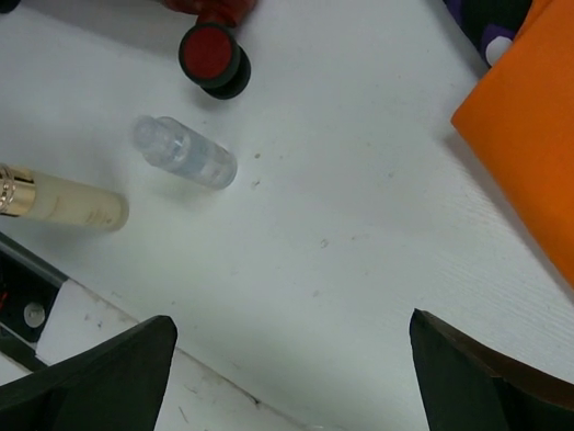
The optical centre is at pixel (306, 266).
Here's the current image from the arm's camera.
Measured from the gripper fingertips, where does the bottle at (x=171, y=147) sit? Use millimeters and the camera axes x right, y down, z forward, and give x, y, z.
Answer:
-99, -110, 183
